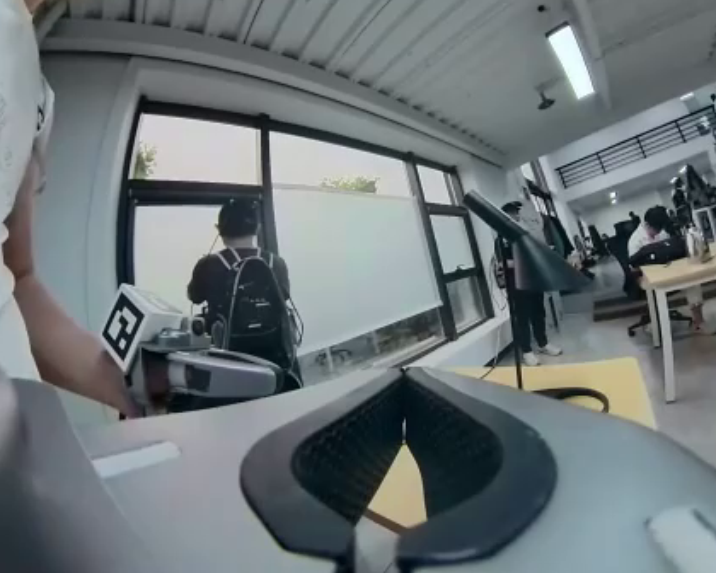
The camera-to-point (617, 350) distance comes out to 1.64 m.
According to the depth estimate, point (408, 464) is 0.49 m from the camera.
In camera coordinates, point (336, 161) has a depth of 2.22 m.
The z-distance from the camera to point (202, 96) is 1.42 m.
